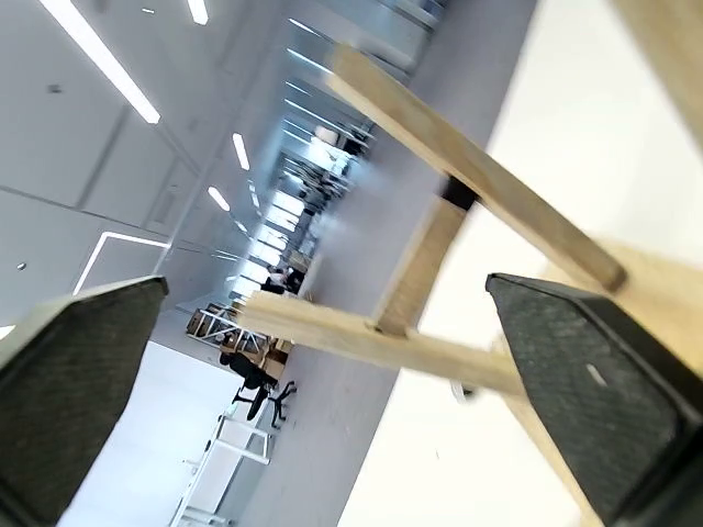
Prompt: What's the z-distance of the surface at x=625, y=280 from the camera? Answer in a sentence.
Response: The distance between the camera and the surface at x=625, y=280 comes out to 7.9 inches.

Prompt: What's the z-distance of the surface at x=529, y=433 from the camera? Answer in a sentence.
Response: The distance between the camera and the surface at x=529, y=433 comes out to 8.5 inches.

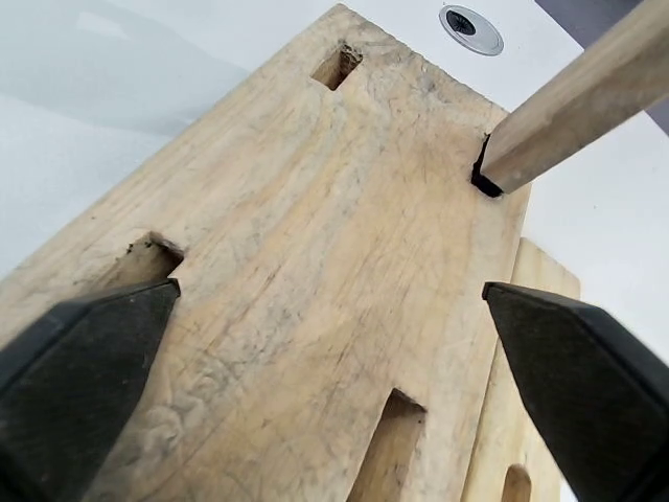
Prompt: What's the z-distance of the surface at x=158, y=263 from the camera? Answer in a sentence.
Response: The distance between the camera and the surface at x=158, y=263 comes out to 4.0 inches.

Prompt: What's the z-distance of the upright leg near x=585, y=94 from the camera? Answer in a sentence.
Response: The distance between the camera and the upright leg near x=585, y=94 comes out to 3.9 inches.

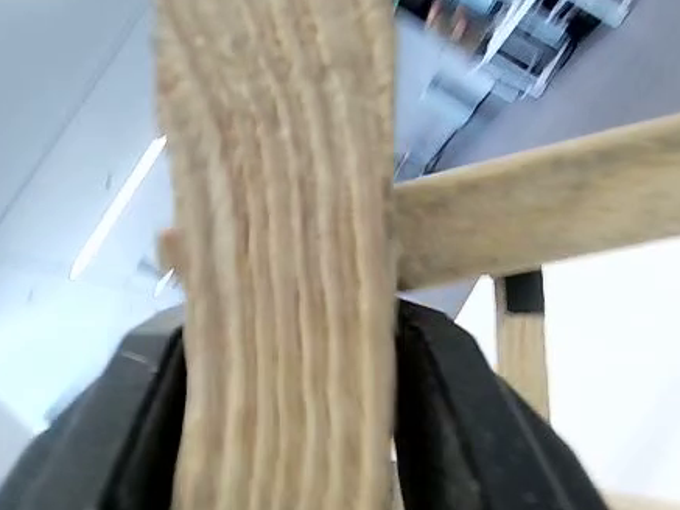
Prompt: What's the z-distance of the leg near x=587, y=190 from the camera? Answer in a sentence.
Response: The distance between the camera and the leg near x=587, y=190 comes out to 3.6 inches.

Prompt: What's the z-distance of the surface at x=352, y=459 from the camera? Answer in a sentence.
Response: The distance between the camera and the surface at x=352, y=459 comes out to 2.5 inches.

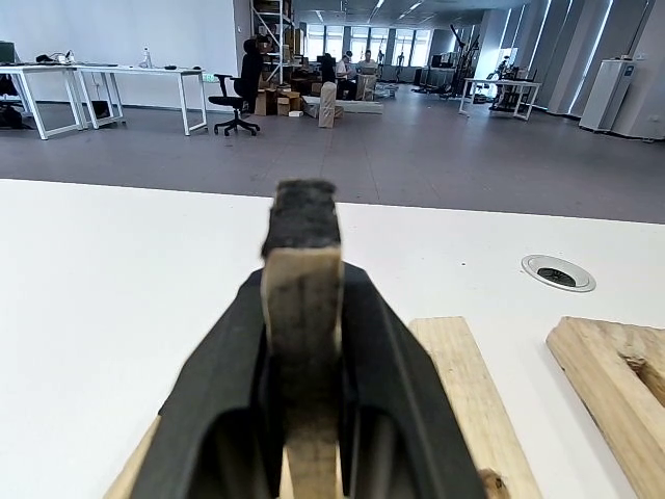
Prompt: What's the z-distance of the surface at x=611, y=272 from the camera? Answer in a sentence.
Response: The distance between the camera and the surface at x=611, y=272 comes out to 11.4 inches.

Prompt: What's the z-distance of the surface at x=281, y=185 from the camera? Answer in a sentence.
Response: The distance between the camera and the surface at x=281, y=185 comes out to 2.8 inches.

